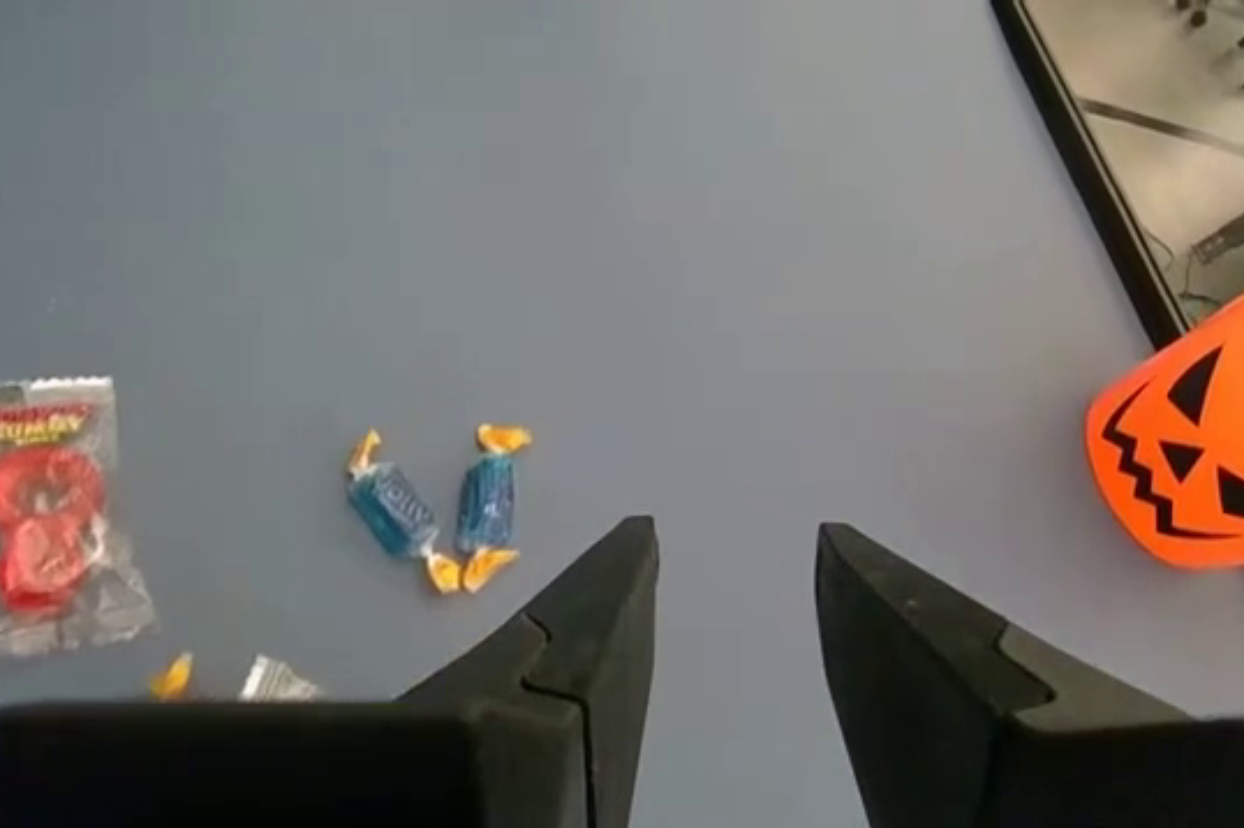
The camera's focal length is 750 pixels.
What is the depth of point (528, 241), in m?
0.309
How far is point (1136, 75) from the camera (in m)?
2.899
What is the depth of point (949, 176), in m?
0.462
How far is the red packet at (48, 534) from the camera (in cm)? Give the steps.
Real size: about 7.9 cm
Edges: (28, 380), (64, 651)
Apparent size = sqrt((64 - 28)^2 + (651 - 380)^2) = 273 px
Distance = focal length * real size / apparent size = 750 * 7.9 / 273 = 21.7 cm
